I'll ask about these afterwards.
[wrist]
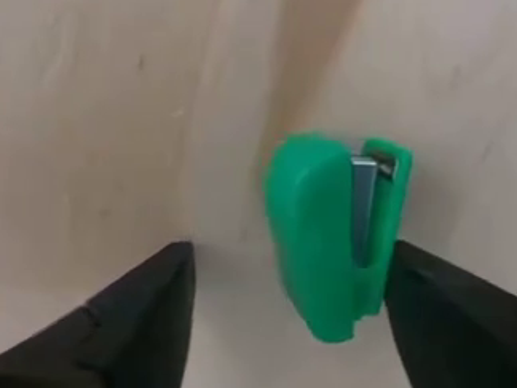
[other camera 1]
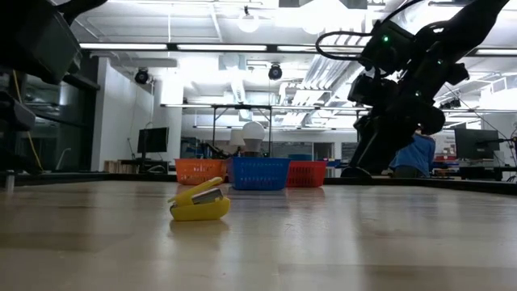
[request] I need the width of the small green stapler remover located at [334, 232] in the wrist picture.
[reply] 2.2 centimeters.
